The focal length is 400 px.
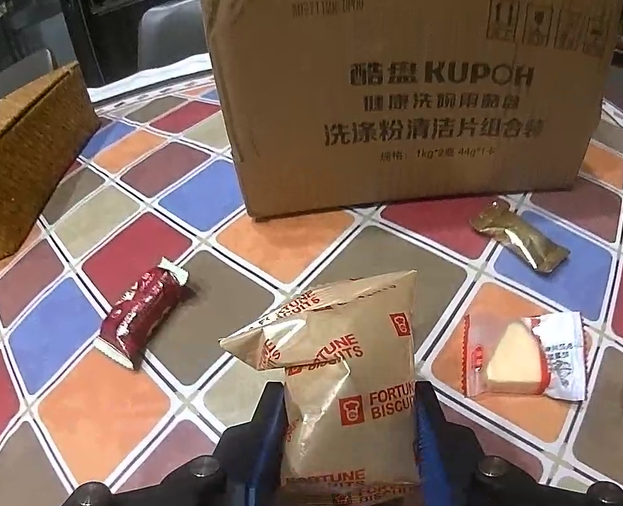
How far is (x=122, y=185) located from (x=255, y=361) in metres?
0.27

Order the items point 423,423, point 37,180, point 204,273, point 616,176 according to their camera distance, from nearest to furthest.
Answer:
point 423,423 → point 204,273 → point 616,176 → point 37,180

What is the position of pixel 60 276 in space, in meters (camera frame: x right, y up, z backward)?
(-0.183, -0.012, -0.247)

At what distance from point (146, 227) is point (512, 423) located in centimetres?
25.7

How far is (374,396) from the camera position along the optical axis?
0.09 meters

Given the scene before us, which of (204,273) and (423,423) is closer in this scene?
(423,423)

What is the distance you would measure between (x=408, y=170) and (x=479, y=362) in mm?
122

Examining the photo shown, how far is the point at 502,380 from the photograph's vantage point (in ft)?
0.48

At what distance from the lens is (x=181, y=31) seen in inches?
23.50

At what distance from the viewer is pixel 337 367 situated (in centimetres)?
9.3

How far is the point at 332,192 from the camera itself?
23.8 centimetres

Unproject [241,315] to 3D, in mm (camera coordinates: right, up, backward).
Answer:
(-37, -32, -202)

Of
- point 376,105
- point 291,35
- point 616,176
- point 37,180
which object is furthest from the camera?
point 37,180

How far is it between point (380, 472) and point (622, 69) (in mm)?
2553

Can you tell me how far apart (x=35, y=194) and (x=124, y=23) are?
10.869 feet

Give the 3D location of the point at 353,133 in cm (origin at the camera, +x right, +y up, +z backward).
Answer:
(2.2, 6.5, -20.9)

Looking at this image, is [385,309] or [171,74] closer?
[385,309]

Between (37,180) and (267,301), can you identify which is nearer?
(267,301)

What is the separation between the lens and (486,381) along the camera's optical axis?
151 mm

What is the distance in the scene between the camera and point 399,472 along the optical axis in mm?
89

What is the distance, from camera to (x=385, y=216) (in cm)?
24.3

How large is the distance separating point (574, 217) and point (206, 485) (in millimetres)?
266

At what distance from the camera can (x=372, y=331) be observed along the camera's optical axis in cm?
10.0
